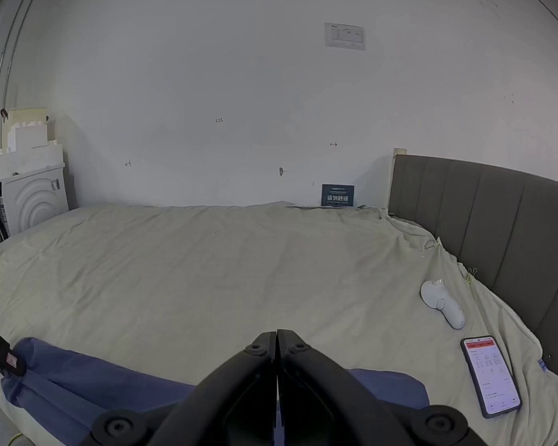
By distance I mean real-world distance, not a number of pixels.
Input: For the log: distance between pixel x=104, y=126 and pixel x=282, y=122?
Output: Approximately 119.0cm.
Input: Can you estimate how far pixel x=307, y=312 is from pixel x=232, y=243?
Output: Approximately 36.1cm.
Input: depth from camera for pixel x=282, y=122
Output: Approximately 110.7cm.
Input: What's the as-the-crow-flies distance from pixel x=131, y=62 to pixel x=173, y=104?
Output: Approximately 49.3cm.
